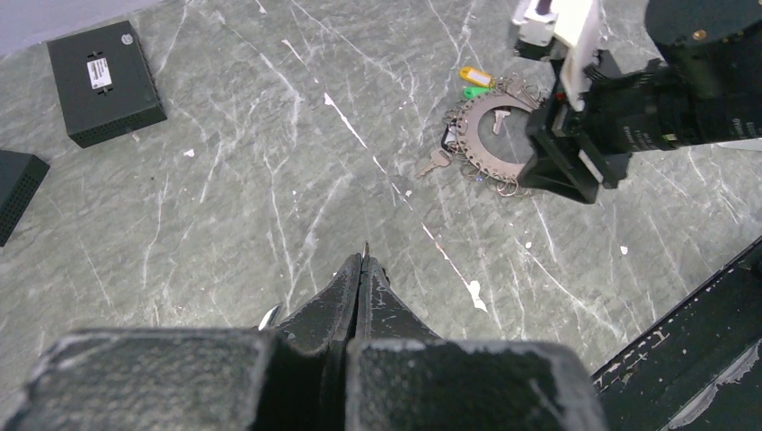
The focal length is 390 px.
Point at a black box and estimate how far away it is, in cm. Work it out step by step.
Position in the image: (103, 58)
Endpoints: (60, 97), (146, 67)
Size in the image = sqrt((146 - 60)**2 + (97 - 67)**2) = 91 px
True size ~ 10.1 cm
Depth = focal length * true size / size in the image = 390 * 10.1 / 91 = 43.3 cm
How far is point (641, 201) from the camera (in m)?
0.447
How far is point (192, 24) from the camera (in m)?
0.537
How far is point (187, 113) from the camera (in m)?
0.474
